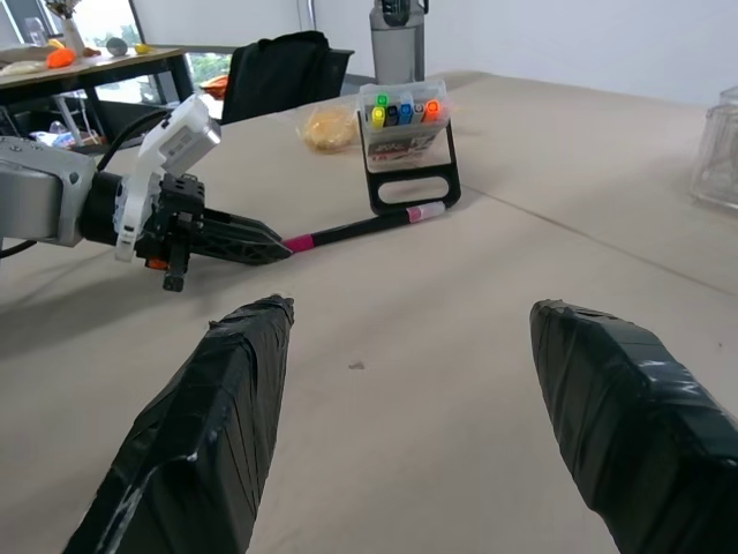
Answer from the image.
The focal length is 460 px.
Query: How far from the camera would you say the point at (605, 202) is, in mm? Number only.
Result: 353
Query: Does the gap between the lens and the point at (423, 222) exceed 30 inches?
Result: No
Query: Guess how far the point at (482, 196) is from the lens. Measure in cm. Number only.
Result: 38.3
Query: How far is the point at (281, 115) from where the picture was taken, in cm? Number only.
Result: 68.9
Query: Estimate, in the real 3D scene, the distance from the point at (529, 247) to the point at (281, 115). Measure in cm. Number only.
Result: 50.1
